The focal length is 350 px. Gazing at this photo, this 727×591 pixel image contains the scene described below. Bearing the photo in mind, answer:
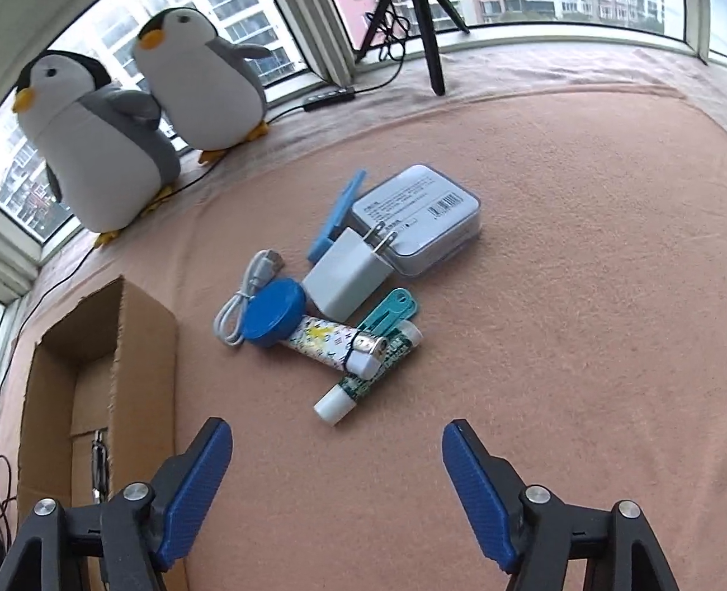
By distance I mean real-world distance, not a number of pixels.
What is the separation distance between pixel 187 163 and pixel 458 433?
0.505 metres

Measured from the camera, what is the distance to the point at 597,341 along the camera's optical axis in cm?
16.7

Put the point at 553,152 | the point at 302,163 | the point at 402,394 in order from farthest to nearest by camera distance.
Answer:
the point at 302,163 → the point at 553,152 → the point at 402,394

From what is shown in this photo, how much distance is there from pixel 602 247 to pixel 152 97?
0.484m

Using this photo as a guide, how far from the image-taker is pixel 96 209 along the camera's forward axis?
352 mm

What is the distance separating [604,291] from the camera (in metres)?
0.181

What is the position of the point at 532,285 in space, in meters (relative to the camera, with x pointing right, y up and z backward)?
(0.105, 0.008, -0.197)

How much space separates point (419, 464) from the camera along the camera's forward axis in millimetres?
161

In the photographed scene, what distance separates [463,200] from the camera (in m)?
0.214

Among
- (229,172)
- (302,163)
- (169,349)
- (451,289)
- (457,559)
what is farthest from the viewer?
(229,172)

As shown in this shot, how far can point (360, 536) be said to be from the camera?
147mm

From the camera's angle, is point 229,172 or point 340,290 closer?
point 340,290

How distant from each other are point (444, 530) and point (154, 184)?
1.555 feet

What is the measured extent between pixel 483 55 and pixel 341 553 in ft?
1.896

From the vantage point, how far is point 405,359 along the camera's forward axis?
194 mm

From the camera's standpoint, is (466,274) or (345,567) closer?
(345,567)

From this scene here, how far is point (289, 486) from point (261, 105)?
416 millimetres

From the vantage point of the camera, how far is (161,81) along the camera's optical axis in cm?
29.8

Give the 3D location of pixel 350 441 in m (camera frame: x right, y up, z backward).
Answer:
(-0.006, -0.079, -0.177)

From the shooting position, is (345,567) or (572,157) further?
(572,157)

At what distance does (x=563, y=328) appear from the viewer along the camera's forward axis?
17.8 centimetres

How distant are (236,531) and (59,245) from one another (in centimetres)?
66.0

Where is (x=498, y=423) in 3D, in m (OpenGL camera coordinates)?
(0.071, -0.065, -0.161)
